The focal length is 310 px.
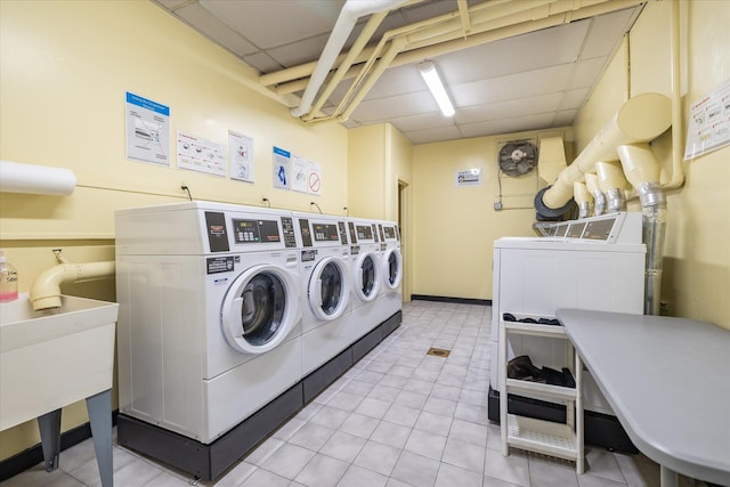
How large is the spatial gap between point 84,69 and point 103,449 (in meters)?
2.06

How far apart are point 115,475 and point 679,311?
327 centimetres

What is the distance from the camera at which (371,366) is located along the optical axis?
2.89 meters

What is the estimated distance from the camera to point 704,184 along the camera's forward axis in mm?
1652

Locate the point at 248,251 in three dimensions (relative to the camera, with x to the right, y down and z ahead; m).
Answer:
(-0.65, 0.04, 1.73)

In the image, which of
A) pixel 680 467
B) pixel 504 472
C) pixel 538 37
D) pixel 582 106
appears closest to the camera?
pixel 680 467

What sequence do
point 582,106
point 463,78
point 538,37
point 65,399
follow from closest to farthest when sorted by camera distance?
point 65,399 < point 538,37 < point 463,78 < point 582,106

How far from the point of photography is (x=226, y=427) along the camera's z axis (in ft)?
5.31

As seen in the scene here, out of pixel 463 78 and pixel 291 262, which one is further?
pixel 463 78

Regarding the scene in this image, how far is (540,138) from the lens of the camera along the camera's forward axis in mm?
4789

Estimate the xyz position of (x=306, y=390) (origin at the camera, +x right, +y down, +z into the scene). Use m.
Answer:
(-0.42, 1.04, 2.22)

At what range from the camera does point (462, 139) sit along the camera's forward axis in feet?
17.4

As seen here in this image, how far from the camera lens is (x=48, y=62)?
5.57ft

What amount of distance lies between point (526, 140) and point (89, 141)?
5.23 meters

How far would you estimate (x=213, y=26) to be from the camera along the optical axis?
2408 millimetres

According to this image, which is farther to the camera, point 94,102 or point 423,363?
point 423,363

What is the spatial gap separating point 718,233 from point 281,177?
3280 mm

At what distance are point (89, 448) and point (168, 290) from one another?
111cm

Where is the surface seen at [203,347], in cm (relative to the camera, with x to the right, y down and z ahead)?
(-78, 50, 152)

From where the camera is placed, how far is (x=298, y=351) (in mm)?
2141

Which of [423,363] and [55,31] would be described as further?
[423,363]

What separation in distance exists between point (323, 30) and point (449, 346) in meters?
3.21

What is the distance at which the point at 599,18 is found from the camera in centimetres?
235
